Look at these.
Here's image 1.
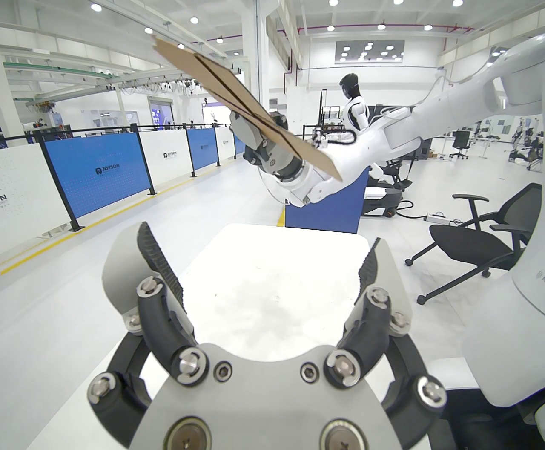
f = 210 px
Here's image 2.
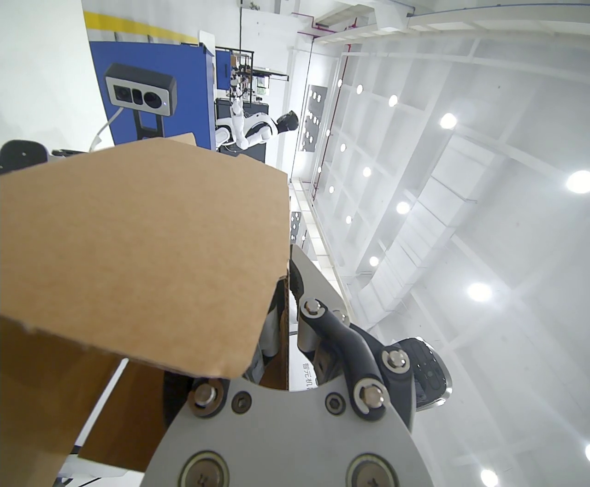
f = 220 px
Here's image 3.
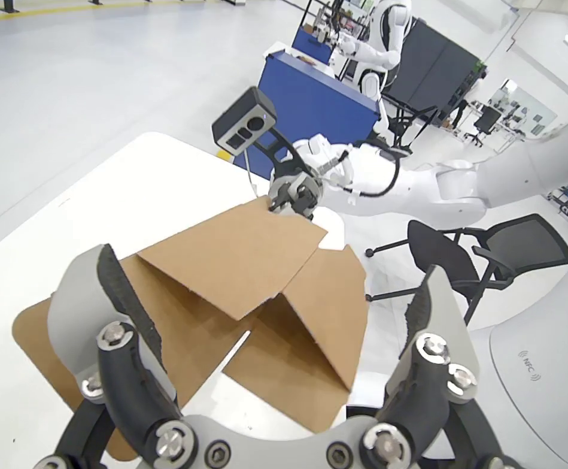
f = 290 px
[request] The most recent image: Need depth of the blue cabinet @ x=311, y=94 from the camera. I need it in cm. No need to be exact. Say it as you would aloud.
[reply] one hundred forty-seven centimetres
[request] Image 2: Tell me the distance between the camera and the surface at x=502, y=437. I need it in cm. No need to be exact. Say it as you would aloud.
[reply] two hundred eighty-one centimetres
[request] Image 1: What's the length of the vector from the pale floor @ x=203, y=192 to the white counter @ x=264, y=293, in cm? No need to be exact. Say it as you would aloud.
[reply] three hundred forty-two centimetres
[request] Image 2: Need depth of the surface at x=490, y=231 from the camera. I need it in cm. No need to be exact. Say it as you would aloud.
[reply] three hundred forty-one centimetres
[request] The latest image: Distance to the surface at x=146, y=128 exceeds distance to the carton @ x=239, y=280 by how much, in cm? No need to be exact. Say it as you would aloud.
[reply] one hundred eighty-eight centimetres
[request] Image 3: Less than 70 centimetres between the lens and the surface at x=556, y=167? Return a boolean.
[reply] true
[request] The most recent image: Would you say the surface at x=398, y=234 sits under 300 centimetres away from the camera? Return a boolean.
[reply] true
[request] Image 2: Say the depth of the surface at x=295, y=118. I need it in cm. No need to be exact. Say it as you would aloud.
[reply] two hundred thirty-three centimetres
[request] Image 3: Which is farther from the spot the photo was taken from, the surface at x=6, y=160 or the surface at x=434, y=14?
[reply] the surface at x=434, y=14
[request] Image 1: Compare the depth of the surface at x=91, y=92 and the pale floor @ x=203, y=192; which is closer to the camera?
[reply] the pale floor @ x=203, y=192
